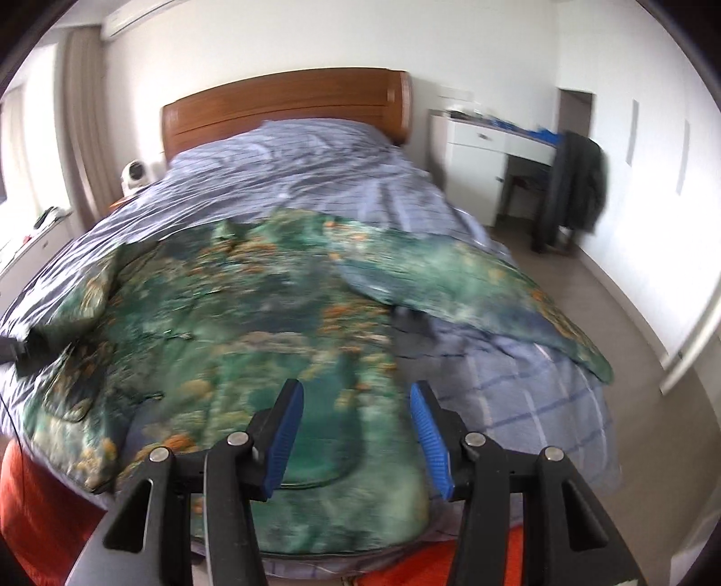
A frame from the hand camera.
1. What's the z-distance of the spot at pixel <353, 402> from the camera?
23.3 cm
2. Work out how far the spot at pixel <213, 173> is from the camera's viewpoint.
119.5 cm
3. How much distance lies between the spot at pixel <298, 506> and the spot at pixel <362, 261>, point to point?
33.7 cm
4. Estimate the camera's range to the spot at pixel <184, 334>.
30.6 cm
